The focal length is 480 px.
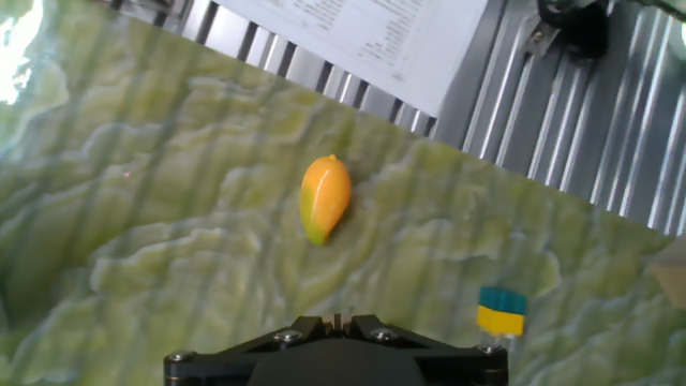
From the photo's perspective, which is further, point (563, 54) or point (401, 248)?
point (563, 54)

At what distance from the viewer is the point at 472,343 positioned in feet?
1.609

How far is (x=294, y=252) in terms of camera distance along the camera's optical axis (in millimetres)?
461

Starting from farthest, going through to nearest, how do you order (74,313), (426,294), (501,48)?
1. (501,48)
2. (426,294)
3. (74,313)

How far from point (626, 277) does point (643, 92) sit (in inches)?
8.24

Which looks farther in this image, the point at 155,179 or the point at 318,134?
the point at 318,134

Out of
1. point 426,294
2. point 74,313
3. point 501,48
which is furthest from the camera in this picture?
point 501,48

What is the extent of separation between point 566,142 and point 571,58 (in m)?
0.093

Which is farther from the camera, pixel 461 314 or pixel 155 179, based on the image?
pixel 461 314

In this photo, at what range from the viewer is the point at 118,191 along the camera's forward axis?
432 millimetres

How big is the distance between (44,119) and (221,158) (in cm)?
15.2

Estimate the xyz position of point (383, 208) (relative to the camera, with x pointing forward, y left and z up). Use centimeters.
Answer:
(48.2, -3.7, -2.0)

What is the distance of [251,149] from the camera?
18.04 inches

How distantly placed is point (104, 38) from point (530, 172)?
437 mm

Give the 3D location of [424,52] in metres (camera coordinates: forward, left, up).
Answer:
(0.500, -0.081, 0.141)

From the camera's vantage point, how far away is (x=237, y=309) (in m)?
0.447

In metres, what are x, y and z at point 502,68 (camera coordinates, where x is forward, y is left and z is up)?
(0.518, -0.166, 0.128)

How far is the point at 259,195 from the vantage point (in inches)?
18.00

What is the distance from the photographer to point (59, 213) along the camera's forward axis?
1.382 ft

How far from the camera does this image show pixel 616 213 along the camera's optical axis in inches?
21.06

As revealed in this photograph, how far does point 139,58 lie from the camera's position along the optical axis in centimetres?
44.3

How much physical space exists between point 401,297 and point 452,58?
25.1cm

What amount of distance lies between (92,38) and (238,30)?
0.420ft
